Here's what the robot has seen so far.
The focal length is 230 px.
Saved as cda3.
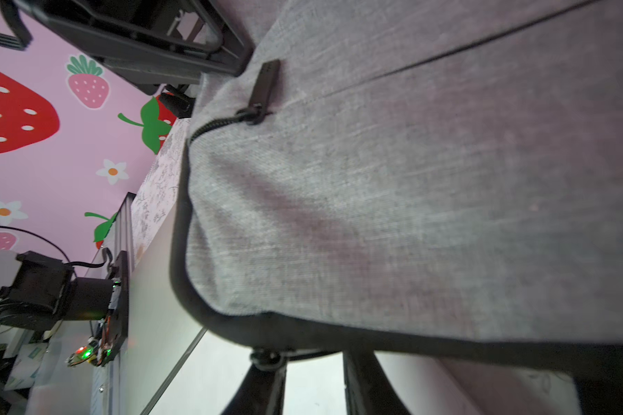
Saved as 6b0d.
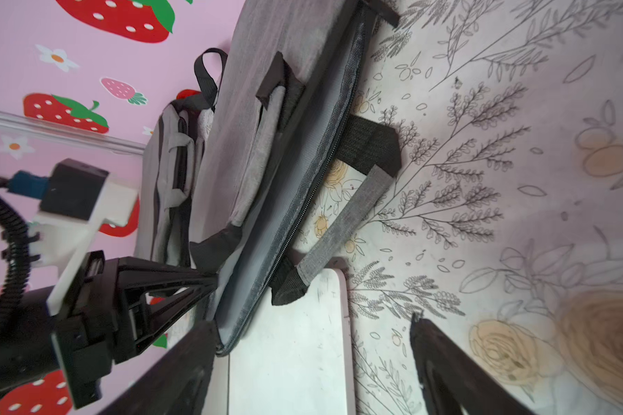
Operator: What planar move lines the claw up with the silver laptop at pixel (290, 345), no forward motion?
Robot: Left: 2.2 cm, down: 11.9 cm
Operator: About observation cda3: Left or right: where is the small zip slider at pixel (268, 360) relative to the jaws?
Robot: Left
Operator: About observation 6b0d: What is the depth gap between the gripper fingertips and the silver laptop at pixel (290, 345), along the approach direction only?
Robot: 7.6 cm
